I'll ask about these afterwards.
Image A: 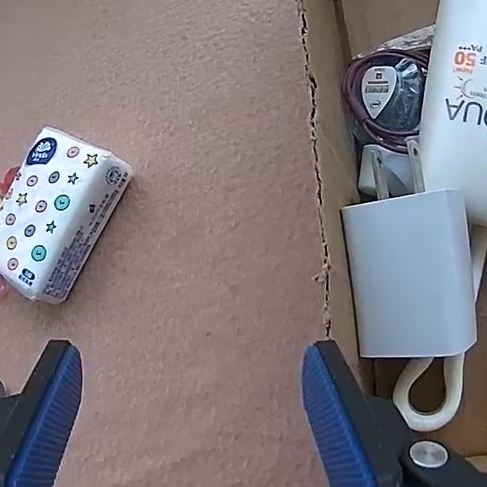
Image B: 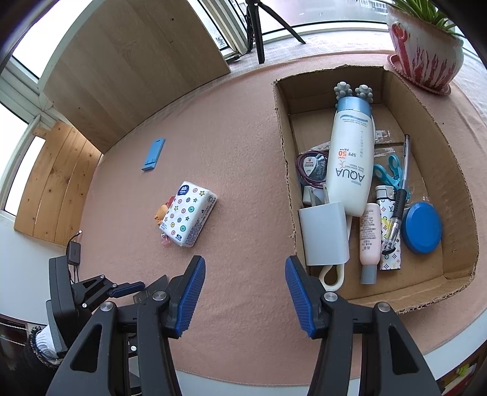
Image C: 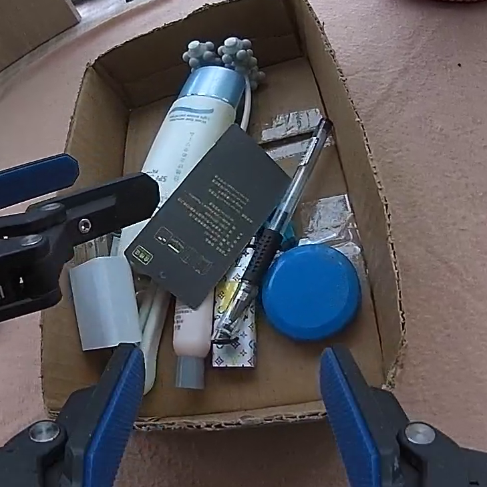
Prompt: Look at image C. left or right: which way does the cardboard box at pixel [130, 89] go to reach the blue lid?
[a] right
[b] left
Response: a

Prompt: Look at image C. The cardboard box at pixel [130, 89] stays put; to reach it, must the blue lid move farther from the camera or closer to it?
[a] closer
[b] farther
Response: b

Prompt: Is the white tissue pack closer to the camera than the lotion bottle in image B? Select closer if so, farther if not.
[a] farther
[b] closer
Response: a

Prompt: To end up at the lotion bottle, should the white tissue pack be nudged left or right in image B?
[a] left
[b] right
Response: b

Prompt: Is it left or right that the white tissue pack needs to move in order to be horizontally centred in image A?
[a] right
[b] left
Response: a

